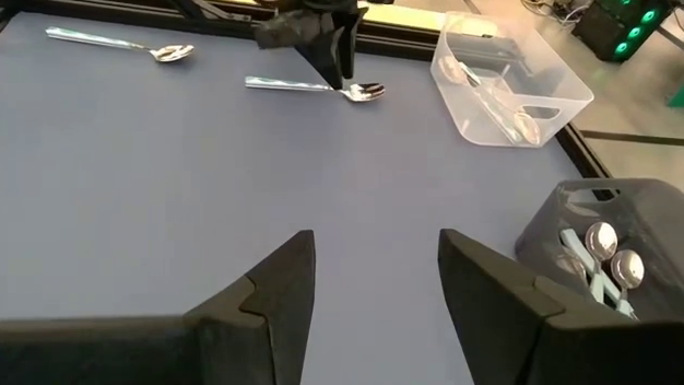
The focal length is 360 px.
[request] What's the spatial distance between pixel column 622, row 128 and pixel column 613, row 283 (millimeters)?
[reply] 2405 millimeters.
[request] How far into the scene is pixel column 555, row 26, counting from the camera (millimeters)?
[reply] 3062 millimeters.
[request] is pixel column 404, row 191 closer than 600 millimeters to the camera
Return a boolean.
[reply] True
[request] How far away does pixel column 613, row 283 sit from the point where this was shot (millimeters)?
[reply] 332 millimeters.
[request] Tell me how far into the scene pixel column 81, row 313 sits, measured from the camera. In millimeters, please.
[reply] 253 millimeters.
[request] How far into the scene is pixel column 176, row 120, counting from the camera (millimeters)?
[reply] 391 millimeters.
